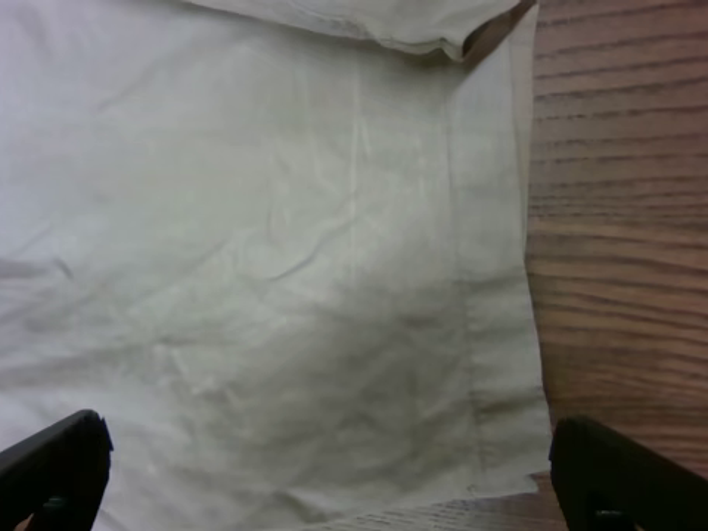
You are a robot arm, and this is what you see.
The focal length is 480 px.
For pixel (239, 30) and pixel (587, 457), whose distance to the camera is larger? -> pixel (239, 30)
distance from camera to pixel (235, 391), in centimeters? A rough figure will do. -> 24
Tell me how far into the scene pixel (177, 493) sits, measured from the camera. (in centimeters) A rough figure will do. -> 25
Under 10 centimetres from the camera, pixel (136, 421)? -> No.
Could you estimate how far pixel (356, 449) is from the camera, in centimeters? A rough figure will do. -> 23
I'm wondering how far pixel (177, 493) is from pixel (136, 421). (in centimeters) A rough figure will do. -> 4
